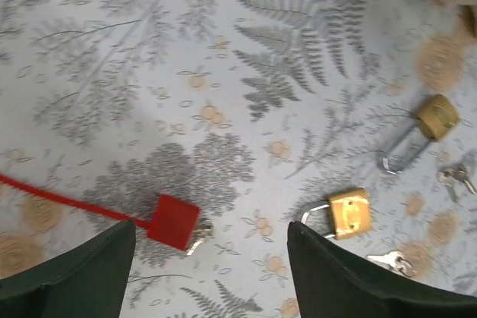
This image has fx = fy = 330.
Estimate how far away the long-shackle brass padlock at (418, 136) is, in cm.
25.6
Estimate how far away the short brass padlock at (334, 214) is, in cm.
27.6
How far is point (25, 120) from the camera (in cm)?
22.5
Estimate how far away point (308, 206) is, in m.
0.27
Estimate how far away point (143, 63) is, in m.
0.23
